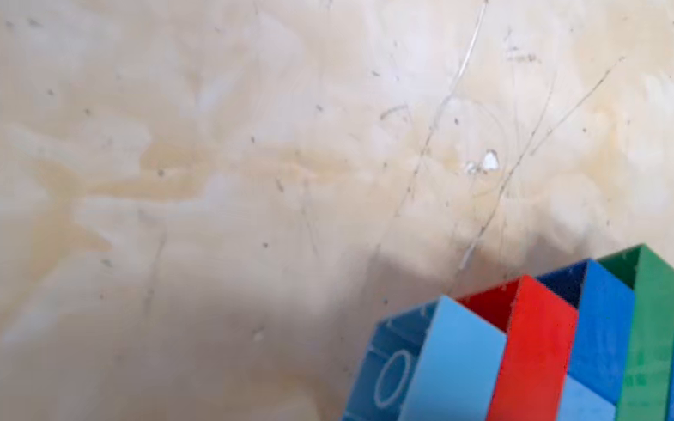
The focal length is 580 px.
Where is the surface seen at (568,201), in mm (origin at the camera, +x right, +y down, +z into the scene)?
(80, -3, 188)

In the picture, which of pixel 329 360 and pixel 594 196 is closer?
pixel 329 360

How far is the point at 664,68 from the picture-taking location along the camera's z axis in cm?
23.7

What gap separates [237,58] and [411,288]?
68mm

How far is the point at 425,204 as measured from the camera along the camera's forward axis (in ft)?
0.54

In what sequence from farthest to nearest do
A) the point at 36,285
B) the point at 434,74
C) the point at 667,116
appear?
the point at 667,116, the point at 434,74, the point at 36,285

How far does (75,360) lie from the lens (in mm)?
121

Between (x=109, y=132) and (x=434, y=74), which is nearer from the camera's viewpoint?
(x=109, y=132)

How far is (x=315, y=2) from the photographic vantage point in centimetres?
16.8

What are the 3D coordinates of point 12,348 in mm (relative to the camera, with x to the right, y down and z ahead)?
(-55, 24, 118)

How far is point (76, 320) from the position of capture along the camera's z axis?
0.12 meters

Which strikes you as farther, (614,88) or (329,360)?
(614,88)

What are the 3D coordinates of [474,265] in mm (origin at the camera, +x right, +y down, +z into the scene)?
(41, 15, 164)

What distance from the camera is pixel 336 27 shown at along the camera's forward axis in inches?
6.64

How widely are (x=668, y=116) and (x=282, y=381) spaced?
0.20 m

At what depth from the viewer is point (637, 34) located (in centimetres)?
23.4

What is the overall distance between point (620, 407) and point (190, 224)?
0.11m

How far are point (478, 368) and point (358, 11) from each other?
0.10 meters

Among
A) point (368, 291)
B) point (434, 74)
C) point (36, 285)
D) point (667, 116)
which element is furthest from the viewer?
point (667, 116)

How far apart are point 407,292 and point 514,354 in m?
0.04

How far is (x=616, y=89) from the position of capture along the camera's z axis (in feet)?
0.71

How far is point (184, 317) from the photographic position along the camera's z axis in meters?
0.13

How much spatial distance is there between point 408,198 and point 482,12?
7.4 cm
